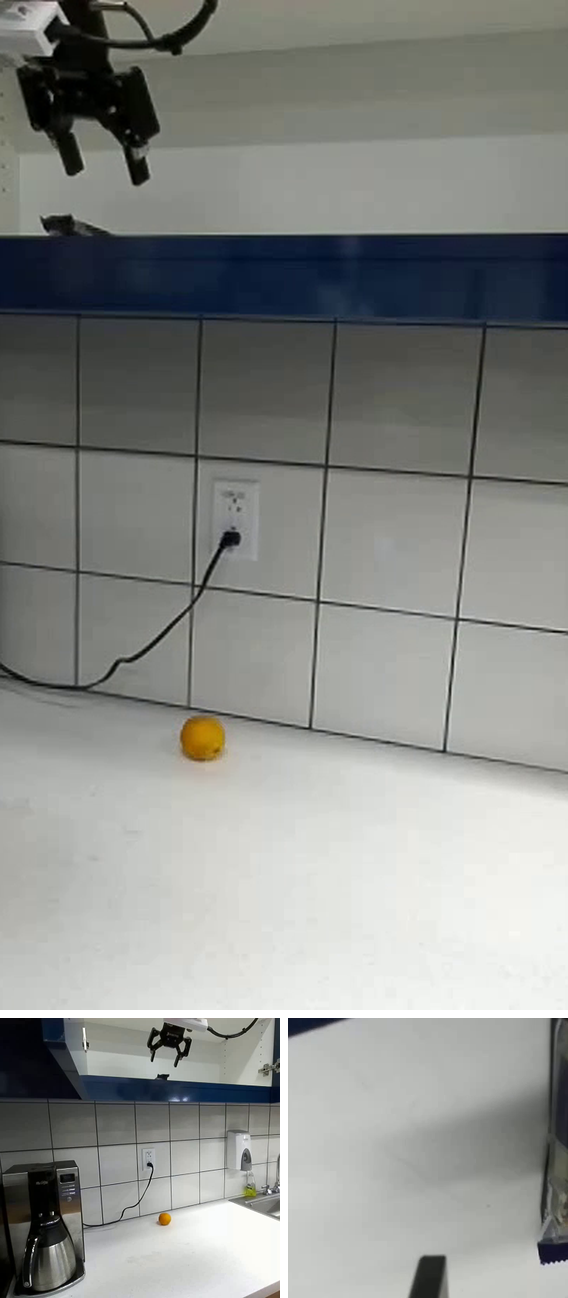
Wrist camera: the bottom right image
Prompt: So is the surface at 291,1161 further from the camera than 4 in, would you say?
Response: yep

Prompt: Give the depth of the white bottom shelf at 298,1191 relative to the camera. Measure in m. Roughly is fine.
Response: Close to 0.22 m.

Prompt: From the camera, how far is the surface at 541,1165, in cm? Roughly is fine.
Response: About 22 cm from the camera.

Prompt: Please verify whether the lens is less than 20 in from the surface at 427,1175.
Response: yep

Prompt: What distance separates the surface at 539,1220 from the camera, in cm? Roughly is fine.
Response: 25 cm, roughly.

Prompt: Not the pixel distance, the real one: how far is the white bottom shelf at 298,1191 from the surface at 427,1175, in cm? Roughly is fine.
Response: Approximately 5 cm.

